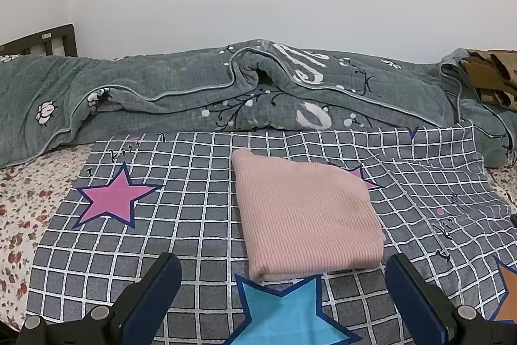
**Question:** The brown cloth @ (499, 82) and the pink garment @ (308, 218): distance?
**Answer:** 71.5 cm

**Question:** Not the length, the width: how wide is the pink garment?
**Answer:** Roughly 19.9 cm.

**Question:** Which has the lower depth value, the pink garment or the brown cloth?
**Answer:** The closer one is the pink garment.

